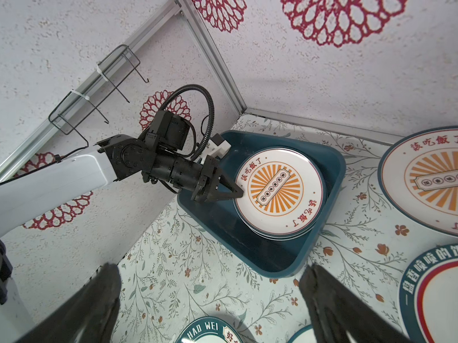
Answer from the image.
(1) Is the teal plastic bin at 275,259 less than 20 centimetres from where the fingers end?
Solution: no
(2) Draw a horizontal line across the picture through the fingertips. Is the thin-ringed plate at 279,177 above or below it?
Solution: above
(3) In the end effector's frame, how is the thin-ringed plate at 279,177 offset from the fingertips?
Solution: 14.2 centimetres to the right, 11.9 centimetres down, 29.7 centimetres forward
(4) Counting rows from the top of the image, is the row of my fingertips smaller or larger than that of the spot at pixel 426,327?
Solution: smaller
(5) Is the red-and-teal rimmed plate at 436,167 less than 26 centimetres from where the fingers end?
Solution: no
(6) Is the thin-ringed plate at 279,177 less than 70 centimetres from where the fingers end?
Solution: yes
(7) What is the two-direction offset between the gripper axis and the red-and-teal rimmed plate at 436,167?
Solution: 35.8 centimetres to the right, 5.2 centimetres down
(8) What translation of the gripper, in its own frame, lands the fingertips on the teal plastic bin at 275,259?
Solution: 11.7 centimetres to the right, 22.3 centimetres down, 18.9 centimetres forward
